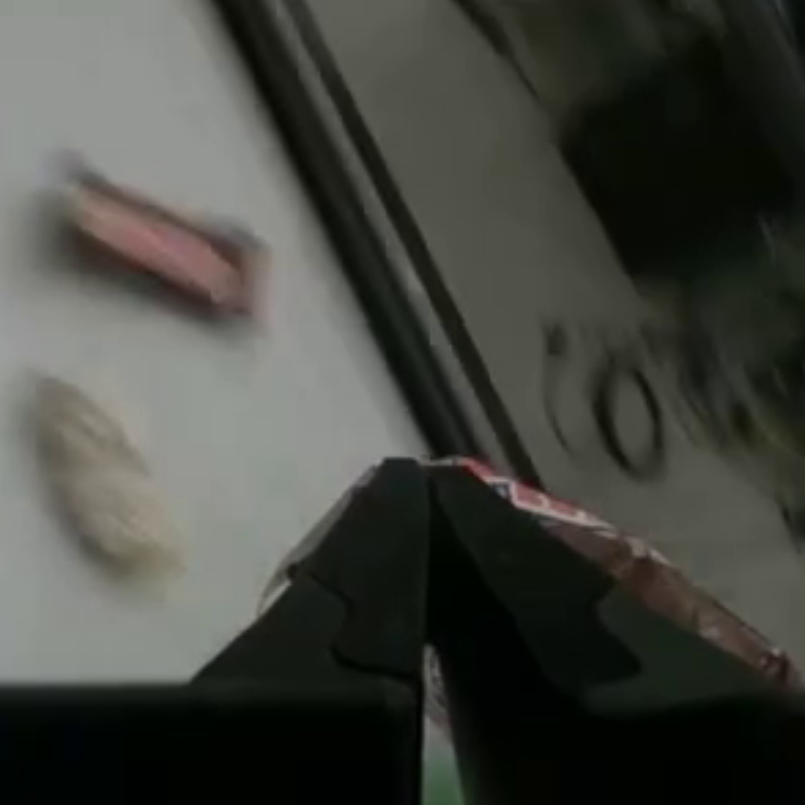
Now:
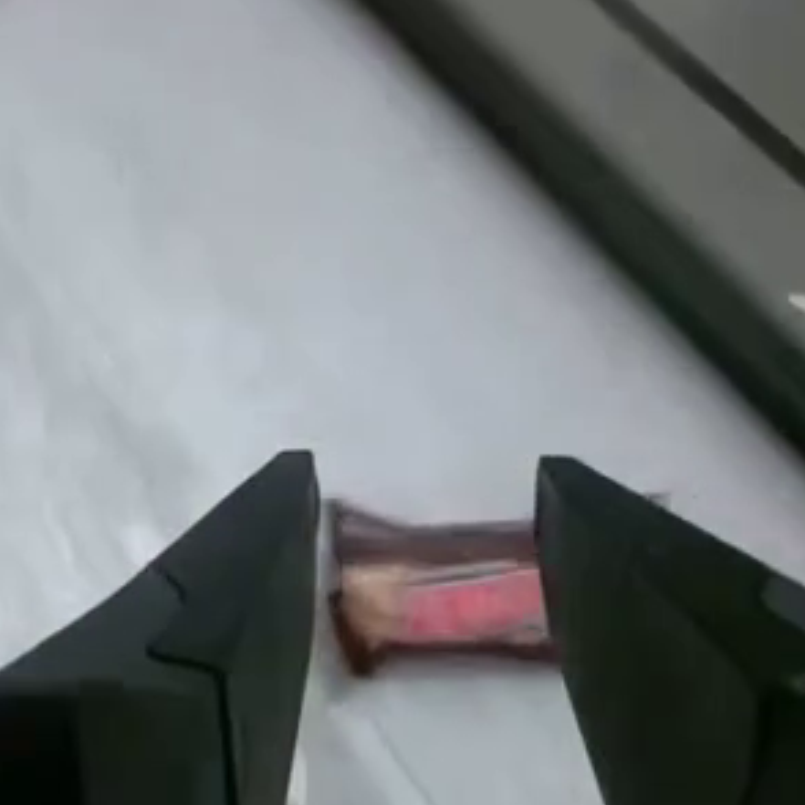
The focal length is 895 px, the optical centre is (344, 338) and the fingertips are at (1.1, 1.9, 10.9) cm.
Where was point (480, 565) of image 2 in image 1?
[158, 220]
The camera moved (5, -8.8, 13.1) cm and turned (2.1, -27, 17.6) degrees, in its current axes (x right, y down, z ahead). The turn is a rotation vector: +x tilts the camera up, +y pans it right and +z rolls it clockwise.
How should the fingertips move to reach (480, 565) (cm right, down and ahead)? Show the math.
Same point in image 1: (158, 220)
Lens distortion: small
Corrected for the turn = (158, 220) rotated by (-2.1, 27, -17.6) degrees = (559, 249)
Disparity in y = 249 − 565 = -316 px
Pixels from centre = 249 − 338 = -89 px
Depth = (focal length × move down − pixels from centre × move ahead) ÷ disparity = (895 × (-8.8) − (-89) × 13.1) ÷ (-316) = (-7876 − (-1165.9)) ÷ (-316) = -6710.1 ÷ (-316) = 21.2 cm
Right of the camera = (x − centre x) × depth ÷ focal length = (480 − 344) × 21.2 ÷ 895 = 3.2 cm
Down from the camera = (y − centre y) × depth ÷ focal length = (565 − 338) × 21.2 ÷ 895 = 5.4 cm
From the fingertips = (right, down, depth) − fingertips = (3.2, 5.4, 21.2) − (1.1, 1.9, 10.9) = (2.1, 3.5, 10.3) cm
Would the fingertips close on that exact spot? no
